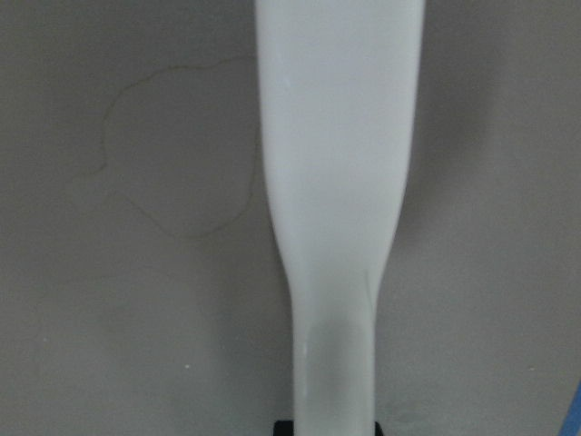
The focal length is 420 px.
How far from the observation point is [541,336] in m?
0.20

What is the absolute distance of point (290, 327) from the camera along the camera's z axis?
202 mm

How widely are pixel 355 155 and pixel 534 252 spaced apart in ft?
0.32

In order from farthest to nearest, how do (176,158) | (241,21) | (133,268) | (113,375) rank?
1. (113,375)
2. (133,268)
3. (176,158)
4. (241,21)

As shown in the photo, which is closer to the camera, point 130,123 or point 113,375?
point 130,123

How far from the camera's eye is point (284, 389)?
218mm

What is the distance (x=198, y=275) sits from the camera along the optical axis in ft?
0.62

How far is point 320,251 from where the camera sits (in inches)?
6.21

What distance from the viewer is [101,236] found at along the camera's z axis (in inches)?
7.21

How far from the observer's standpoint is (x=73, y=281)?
193mm

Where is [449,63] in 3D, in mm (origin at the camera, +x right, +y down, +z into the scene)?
(57, -56, 152)

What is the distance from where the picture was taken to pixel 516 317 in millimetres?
197

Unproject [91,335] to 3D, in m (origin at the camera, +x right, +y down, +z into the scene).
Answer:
(-0.098, 0.058, 0.205)

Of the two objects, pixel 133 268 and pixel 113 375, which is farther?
pixel 113 375

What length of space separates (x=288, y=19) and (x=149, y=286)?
12.9 centimetres

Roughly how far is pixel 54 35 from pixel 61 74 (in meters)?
0.01

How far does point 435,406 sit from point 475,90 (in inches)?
6.34

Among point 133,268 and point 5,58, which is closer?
point 5,58

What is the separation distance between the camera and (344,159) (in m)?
0.15

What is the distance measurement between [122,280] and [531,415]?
222mm

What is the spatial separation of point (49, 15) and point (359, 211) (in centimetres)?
13.0

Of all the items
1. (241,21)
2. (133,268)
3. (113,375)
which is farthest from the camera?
(113,375)

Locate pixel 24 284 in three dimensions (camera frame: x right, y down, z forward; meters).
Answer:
(-0.124, 0.032, 0.194)
